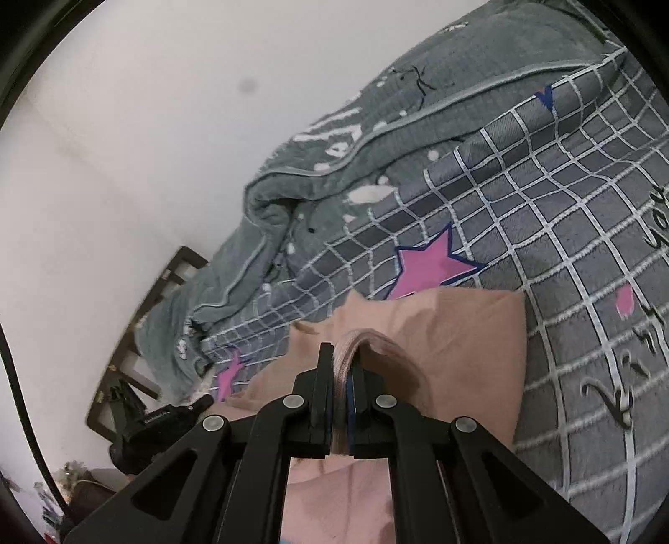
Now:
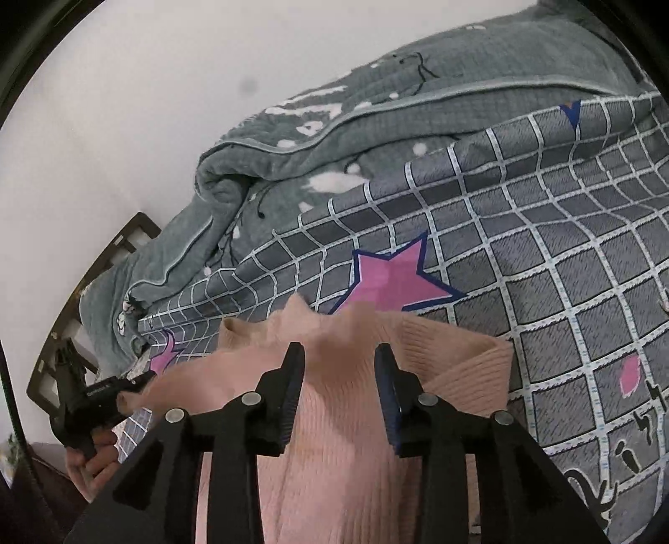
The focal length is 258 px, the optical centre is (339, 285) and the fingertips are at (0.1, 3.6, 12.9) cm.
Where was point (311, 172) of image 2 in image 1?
[348, 188]
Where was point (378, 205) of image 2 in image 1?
[408, 207]
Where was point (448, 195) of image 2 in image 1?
[463, 189]
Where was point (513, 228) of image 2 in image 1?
[516, 206]
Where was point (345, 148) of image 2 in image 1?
[372, 164]
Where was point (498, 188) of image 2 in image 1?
[502, 175]
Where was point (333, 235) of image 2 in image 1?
[375, 238]
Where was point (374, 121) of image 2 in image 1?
[392, 138]
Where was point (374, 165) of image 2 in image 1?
[398, 175]
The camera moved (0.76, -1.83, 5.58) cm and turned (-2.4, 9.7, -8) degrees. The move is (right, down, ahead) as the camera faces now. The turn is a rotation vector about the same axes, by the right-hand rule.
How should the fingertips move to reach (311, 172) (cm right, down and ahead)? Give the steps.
In image 1: (348, 188)
Lens distortion: small
Without the rotation = (348, 188) rotated by (2.4, -9.7, 8) degrees = (319, 174)
Parallax in x = 319 - 311 = 8 px, too small to triangulate
Depth: about 28.7 cm
Right of the camera: about -3.4 cm
Down from the camera: about -13.5 cm
Offset = (right, down, depth) - fingertips = (-3.4, -13.5, 28.7) - (0.1, 3.6, 12.9) = (-3.5, -17.1, 15.8) cm
Between the fingers? no
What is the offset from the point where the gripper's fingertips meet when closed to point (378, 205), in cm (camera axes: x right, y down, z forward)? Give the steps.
In image 1: (408, 207)
Lens distortion: small
Without the rotation = (408, 207) rotated by (2.4, -9.7, 8) degrees = (374, 205)
Parallax in x = 374 - 378 = -4 px, too small to triangulate
Depth: about 23.7 cm
Right of the camera: about 3.7 cm
Down from the camera: about -7.6 cm
Offset = (right, down, depth) - fingertips = (3.7, -7.6, 23.7) - (0.1, 3.6, 12.9) = (3.6, -11.2, 10.8) cm
Between the fingers? no
